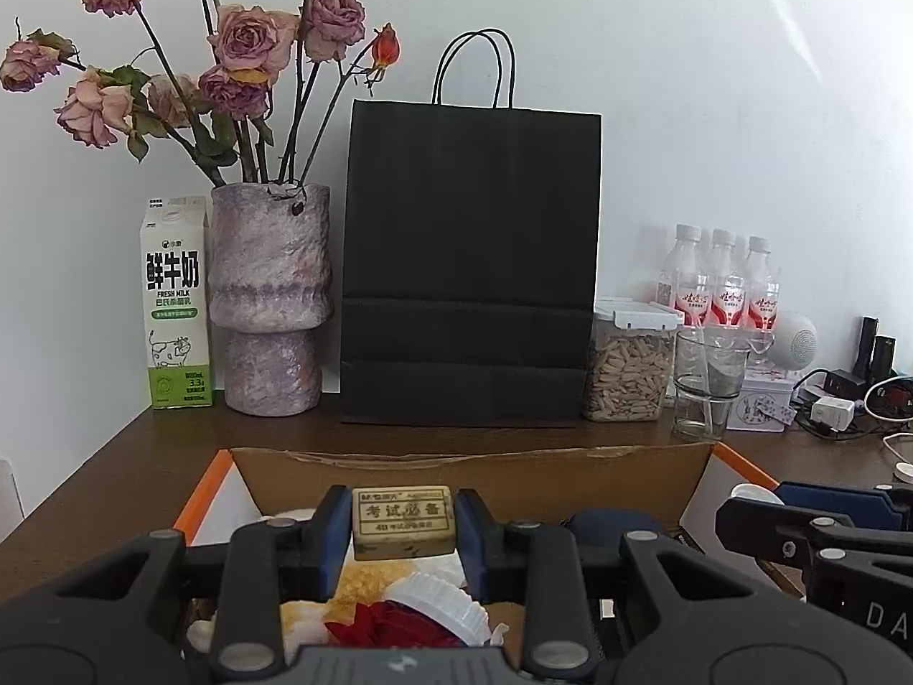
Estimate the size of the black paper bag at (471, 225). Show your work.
Actual size ~ 31.9 cm
Edge pixels: (461, 424), (477, 108)
Size in pixels = sqrt((477 - 461)**2 + (424 - 108)**2) = 316 px
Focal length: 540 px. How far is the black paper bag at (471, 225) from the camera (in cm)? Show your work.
Depth = focal length * actual size / size in pixels = 540 * 31.9 / 316 = 54.5 cm
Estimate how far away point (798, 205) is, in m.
0.588
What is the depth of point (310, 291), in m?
0.525
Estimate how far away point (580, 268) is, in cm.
50.2
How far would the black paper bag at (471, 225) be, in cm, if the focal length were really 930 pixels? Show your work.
Depth = focal length * actual size / size in pixels = 930 * 31.9 / 316 = 93.9 cm
